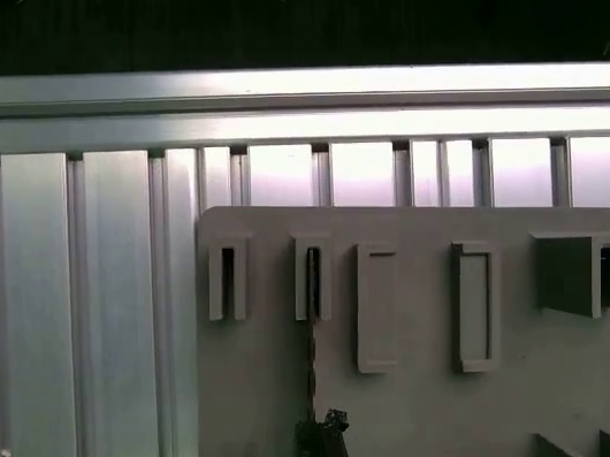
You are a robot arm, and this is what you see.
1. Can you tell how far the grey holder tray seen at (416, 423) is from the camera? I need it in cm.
21.4 cm or so.
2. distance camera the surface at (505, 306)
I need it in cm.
The camera is 21.9 cm from the surface at (505, 306).
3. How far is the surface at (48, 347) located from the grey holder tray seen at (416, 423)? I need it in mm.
Straight line: 178 mm.
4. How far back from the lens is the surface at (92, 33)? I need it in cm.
Its depth is about 102.0 cm.
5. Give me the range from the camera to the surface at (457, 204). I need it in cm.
Looks like 22.6 cm.
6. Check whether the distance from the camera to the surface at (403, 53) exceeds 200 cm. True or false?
false
